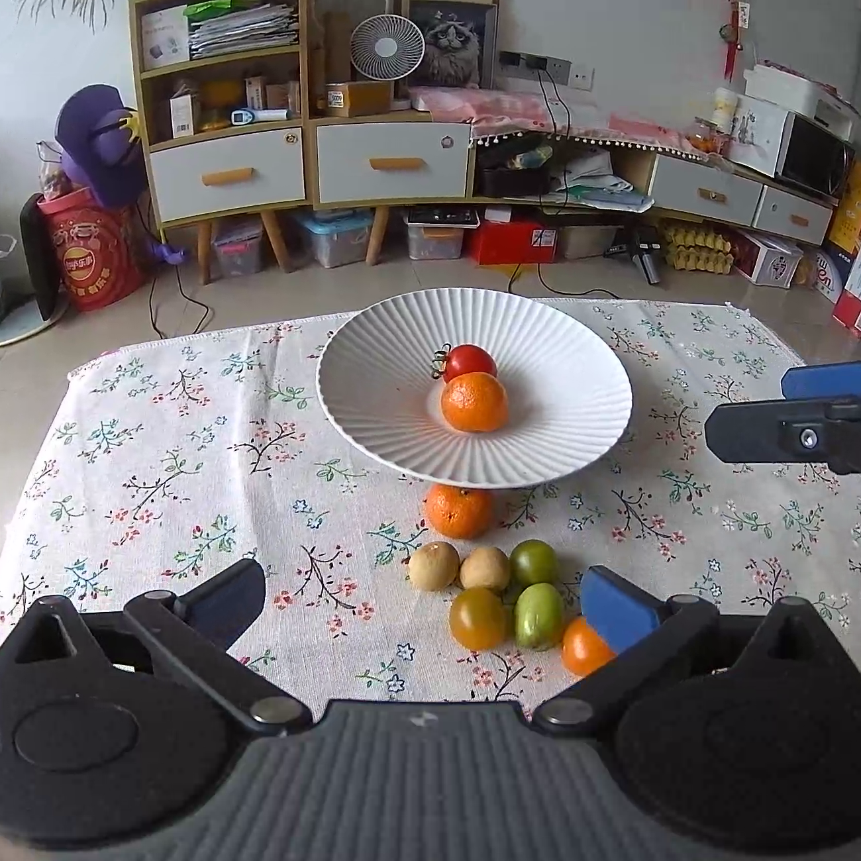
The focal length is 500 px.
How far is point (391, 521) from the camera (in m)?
0.288
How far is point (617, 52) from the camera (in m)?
1.044
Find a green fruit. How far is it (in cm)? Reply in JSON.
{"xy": [538, 608], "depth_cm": 22.7}
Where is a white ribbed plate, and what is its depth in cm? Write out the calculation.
Pixel: (564, 381)
Edges: (317, 368), (630, 407)
Span in pixels = sqrt((630 - 317)^2 + (407 - 368)^2) = 315 px
True span ≈ 20.7 cm
Distance = focal length * true span / span in pixels = 500 * 20.7 / 315 = 32.9 cm
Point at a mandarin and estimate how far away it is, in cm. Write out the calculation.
Pixel: (476, 399)
Edges: (440, 402), (507, 402)
Span in pixels = 507 - 440 = 67 px
True span ≈ 4.3 cm
Distance = focal length * true span / span in pixels = 500 * 4.3 / 67 = 32.1 cm
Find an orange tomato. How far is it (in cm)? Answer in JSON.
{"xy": [587, 653], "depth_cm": 21.2}
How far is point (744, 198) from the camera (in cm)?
117.7
